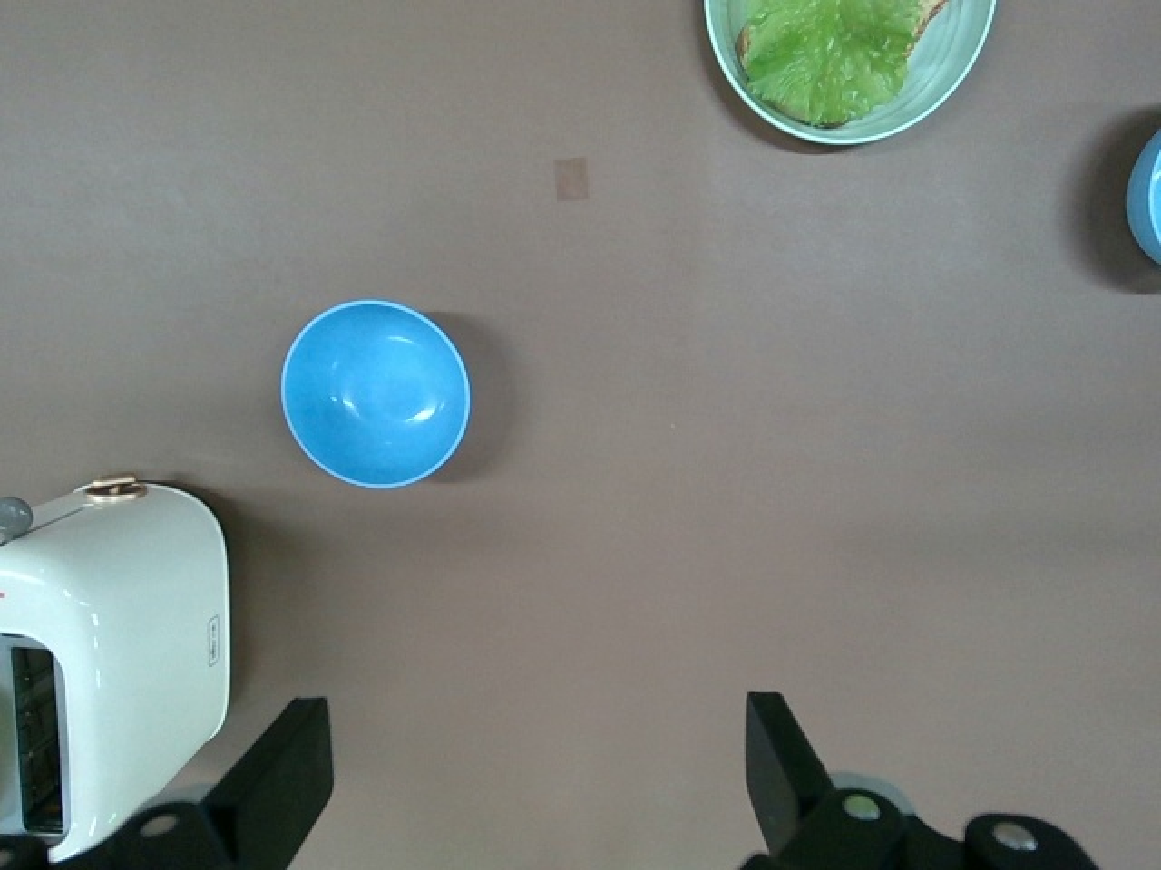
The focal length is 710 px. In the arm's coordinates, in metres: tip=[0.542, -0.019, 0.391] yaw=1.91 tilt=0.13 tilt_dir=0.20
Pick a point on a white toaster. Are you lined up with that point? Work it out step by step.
White toaster: pixel (109, 673)
Going straight down, the gripper lands at: (581, 412)
Error right in the picture ≈ -0.297 m
Error up in the picture ≈ -0.133 m
Picture right, in the arm's axes = (cos(yaw), sin(yaw)) = (cos(1.91), sin(1.91)) = (-0.333, 0.943)
Picture up, in the arm's axes = (-sin(yaw), cos(yaw)) = (-0.943, -0.333)
Move = error right · picture right + error up · picture up = -0.297 · (-0.333, 0.943) + (-0.133) · (-0.943, -0.333) = (0.224, -0.236) m
New position = tip + move = (0.542, -0.019) + (0.224, -0.236) = (0.766, -0.255) m
Length of the move = √(0.224² + (-0.236)²) = 0.325 m
Lined up (within 0.02 m)? 0.325 ≥ 0.02, so no
